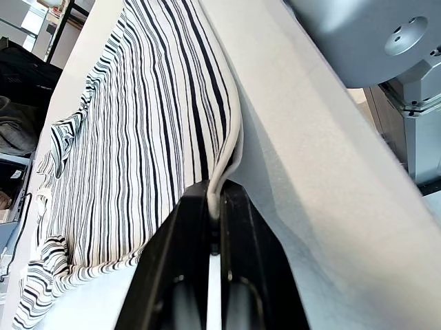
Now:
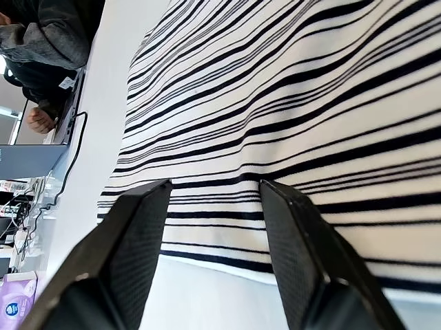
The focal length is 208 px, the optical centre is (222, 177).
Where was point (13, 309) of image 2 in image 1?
out of view
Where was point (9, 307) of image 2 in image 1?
out of view
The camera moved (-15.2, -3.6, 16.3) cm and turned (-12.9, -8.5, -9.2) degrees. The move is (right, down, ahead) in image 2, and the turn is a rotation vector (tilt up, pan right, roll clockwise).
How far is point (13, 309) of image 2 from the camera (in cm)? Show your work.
In image 1: out of view, so can't triangulate
Estimated depth ≈ 42.9 cm
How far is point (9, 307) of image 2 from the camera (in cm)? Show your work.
In image 1: out of view, so can't triangulate
Estimated depth ≈ 42.5 cm
